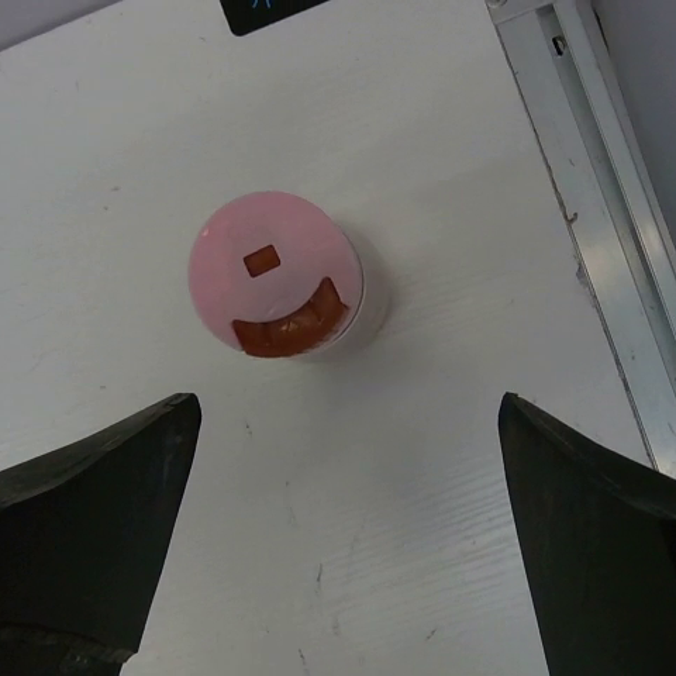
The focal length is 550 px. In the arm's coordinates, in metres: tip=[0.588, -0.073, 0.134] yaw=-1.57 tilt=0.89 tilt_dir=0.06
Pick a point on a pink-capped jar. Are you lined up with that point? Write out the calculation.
Pink-capped jar: at (280, 285)
Going straight down, the gripper lands at: (376, 381)
Offset right in the image ≈ -0.018 m
Offset up in the image ≈ 0.033 m
Image right, in the arm's axes = (cos(yaw), sin(yaw)) = (cos(-1.57), sin(-1.57)) = (0.001, -1.000)
Image up, in the arm's axes = (-sin(yaw), cos(yaw)) = (1.000, 0.001)
Move = offset right * image right + offset up * image up = -0.018 * (0.001, -1.000) + 0.033 * (1.000, 0.001) = (0.033, 0.018) m
Goal = tip + move = (0.588, -0.073) + (0.033, 0.018) = (0.621, -0.055) m
Length of the move = sqrt(0.033^2 + 0.018^2) = 0.038 m
Lined up (within 0.02 m)? 0.038 >= 0.02, so no
